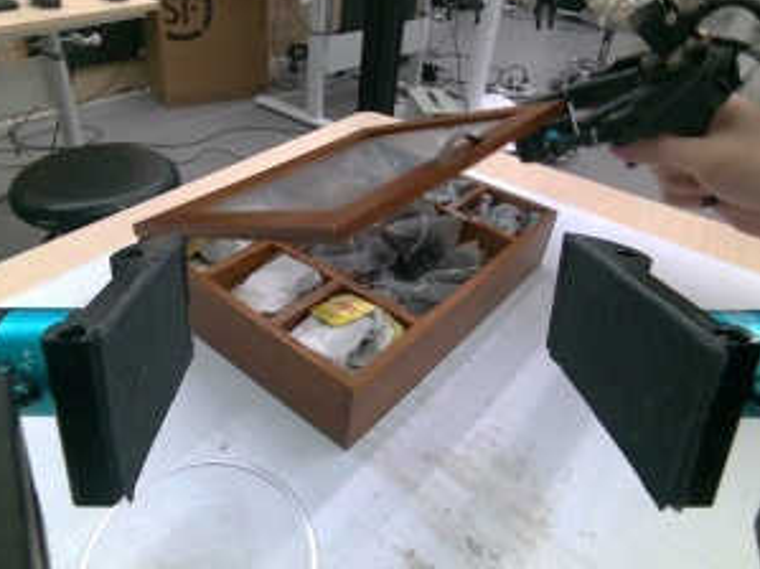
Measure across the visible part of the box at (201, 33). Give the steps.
Actual span ≈ 55.2 cm
Edges: (146, 33), (265, 33)
Span in the image = 265 - 146 = 119 px
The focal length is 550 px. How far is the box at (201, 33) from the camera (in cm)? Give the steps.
Depth = focal length * actual span / span in the image = 550 * 55.2 / 119 = 255.1 cm
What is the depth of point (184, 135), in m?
2.31
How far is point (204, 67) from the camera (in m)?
2.58
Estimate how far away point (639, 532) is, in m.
0.27
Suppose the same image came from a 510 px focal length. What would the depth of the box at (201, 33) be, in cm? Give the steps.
Depth = focal length * actual span / span in the image = 510 * 55.2 / 119 = 236.6 cm
